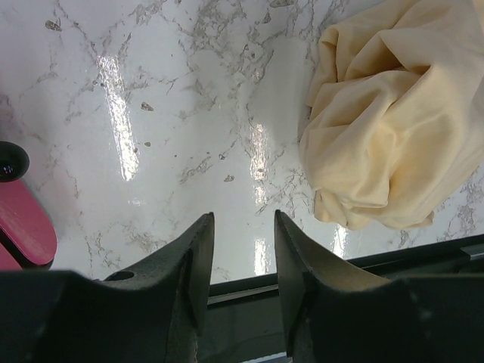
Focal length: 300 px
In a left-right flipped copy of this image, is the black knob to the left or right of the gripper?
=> right
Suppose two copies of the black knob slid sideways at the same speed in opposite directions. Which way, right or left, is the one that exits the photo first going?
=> left
